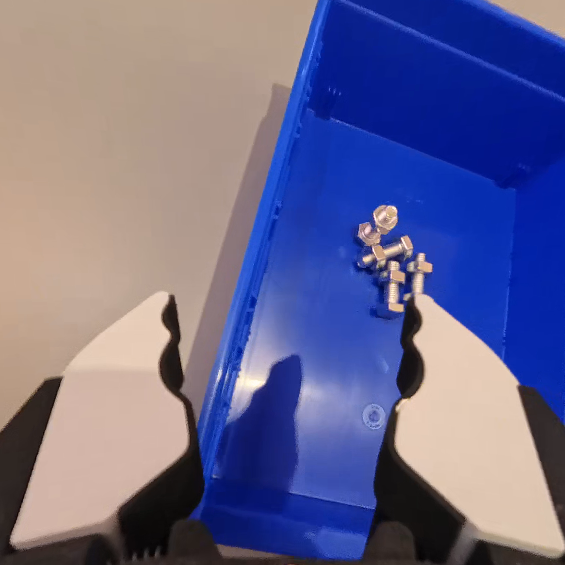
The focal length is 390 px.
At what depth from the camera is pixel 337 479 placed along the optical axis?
0.737 feet

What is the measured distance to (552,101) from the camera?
0.258 metres

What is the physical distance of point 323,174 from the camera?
0.949ft

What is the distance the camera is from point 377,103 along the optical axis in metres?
0.287

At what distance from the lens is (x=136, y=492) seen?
0.203 feet

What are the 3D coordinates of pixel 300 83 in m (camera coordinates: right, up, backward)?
(0.009, 0.085, -0.180)

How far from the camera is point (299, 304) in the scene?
0.255 metres

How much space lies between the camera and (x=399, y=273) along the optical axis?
25.8 centimetres

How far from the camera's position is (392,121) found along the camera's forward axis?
0.975ft

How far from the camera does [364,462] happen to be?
231 millimetres

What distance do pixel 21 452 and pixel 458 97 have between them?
0.987ft

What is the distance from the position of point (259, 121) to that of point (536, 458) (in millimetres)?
277

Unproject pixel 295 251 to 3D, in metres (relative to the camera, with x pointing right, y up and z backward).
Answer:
(0.010, 0.019, -0.266)

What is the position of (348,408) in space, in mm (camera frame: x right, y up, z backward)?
(43, -81, -240)
